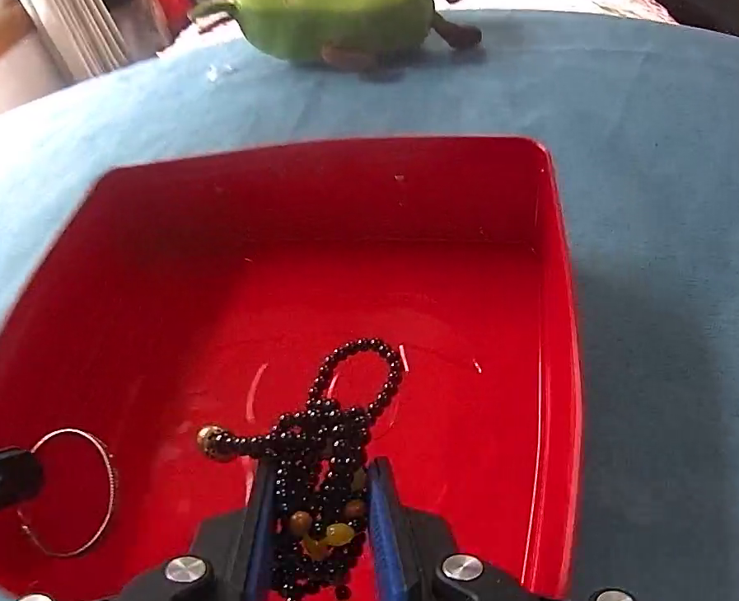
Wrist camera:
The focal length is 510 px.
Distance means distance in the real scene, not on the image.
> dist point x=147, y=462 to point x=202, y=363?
0.058 metres
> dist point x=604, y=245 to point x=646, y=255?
0.024 metres
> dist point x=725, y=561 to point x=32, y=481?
0.271 metres
